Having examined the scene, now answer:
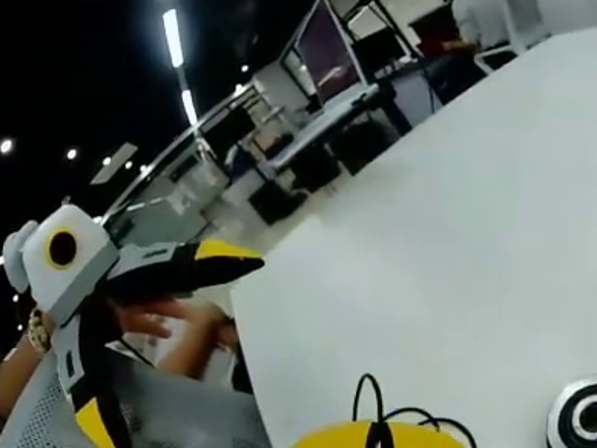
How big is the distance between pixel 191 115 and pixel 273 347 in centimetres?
574.7

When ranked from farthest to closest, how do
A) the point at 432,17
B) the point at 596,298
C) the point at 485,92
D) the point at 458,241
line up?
the point at 432,17 → the point at 485,92 → the point at 458,241 → the point at 596,298

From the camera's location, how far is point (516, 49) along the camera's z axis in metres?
1.26

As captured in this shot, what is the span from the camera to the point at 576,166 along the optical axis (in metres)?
0.20

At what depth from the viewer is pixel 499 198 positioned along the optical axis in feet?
0.81

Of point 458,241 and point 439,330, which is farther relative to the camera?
point 458,241

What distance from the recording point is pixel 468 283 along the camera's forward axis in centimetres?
19.9

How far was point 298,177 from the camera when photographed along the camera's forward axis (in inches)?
152.06

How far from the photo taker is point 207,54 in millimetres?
4061

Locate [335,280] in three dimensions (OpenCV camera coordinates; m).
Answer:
(0.037, 0.058, 0.329)

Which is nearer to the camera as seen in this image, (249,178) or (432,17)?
(432,17)

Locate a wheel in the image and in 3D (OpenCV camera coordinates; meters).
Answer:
(593, 424), at (0.103, 0.073, 0.063)

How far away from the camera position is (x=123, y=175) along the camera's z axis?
5182 mm

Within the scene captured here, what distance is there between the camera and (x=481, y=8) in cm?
139.6

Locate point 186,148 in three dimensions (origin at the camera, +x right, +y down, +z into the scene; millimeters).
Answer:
(-2026, -1347, 5434)

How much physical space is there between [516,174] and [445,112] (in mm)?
377

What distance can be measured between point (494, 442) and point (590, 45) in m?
0.83

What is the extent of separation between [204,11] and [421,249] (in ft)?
13.09
